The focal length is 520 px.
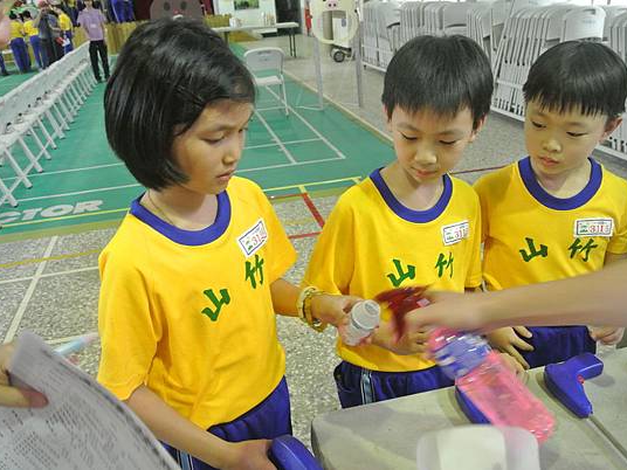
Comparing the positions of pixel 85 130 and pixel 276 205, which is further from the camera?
pixel 85 130

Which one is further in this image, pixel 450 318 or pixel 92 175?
pixel 92 175

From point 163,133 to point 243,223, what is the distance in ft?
0.90

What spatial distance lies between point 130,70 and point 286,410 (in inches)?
31.0

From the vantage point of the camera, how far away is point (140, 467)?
1.53 feet

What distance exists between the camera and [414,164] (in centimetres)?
113

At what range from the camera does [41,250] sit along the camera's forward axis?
3287 millimetres

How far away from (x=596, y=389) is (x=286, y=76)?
8.73 meters

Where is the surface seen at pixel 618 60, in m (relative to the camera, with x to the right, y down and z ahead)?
(0.72, -0.41, 1.26)

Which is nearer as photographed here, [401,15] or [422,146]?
[422,146]

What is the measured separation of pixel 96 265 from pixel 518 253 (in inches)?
96.9

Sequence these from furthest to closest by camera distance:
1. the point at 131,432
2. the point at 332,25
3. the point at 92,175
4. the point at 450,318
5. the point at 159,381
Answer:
1. the point at 332,25
2. the point at 92,175
3. the point at 159,381
4. the point at 450,318
5. the point at 131,432

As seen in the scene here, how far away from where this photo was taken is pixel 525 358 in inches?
54.7

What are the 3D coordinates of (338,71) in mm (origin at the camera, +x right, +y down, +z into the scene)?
(443, -2883, 9281)

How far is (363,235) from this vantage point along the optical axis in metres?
1.18

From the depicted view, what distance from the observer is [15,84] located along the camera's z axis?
11251 mm

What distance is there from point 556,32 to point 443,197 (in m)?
4.27

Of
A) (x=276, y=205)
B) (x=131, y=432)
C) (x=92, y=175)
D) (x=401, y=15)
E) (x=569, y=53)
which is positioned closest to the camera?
(x=131, y=432)

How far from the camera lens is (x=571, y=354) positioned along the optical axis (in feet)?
4.60

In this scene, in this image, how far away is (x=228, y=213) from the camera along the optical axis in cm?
104

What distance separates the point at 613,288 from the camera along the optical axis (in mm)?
732

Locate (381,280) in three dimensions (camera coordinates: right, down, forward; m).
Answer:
(0.16, 0.10, 1.20)

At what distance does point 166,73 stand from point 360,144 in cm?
432
